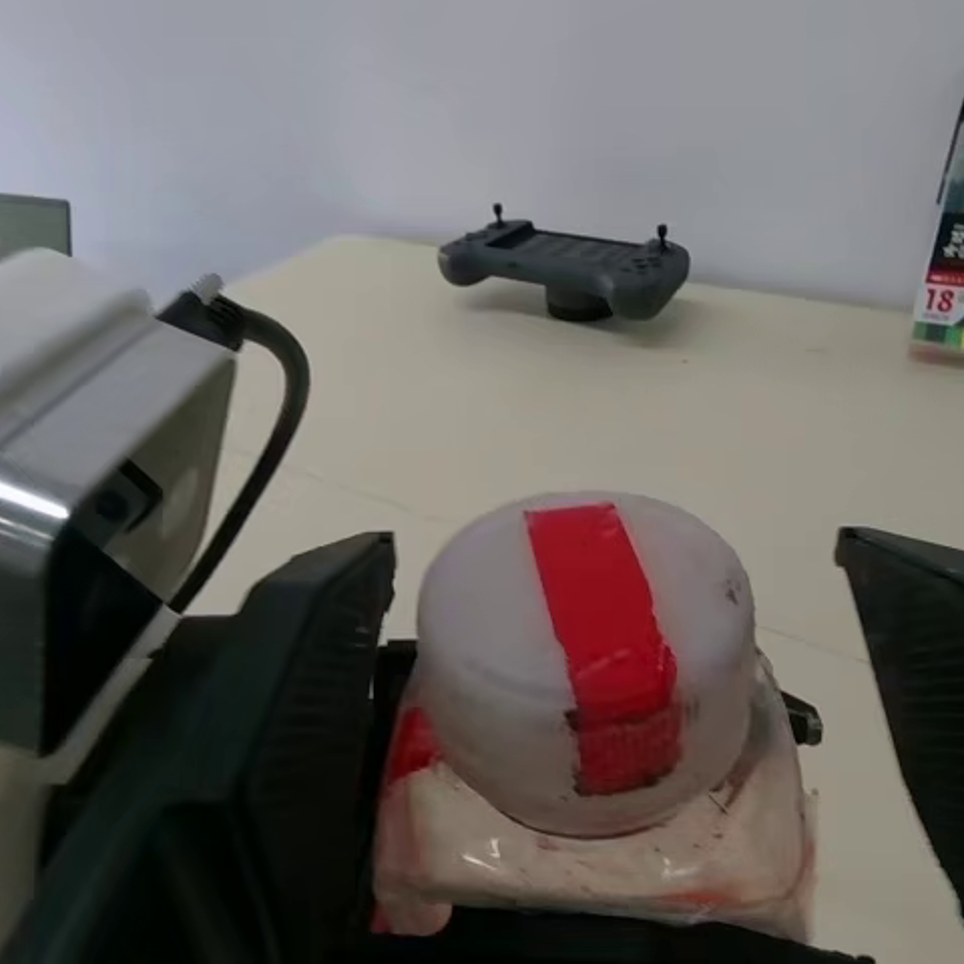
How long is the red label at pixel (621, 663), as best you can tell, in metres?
I'd say 0.033 m.

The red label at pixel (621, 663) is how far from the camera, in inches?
The depth is 3.0 in.

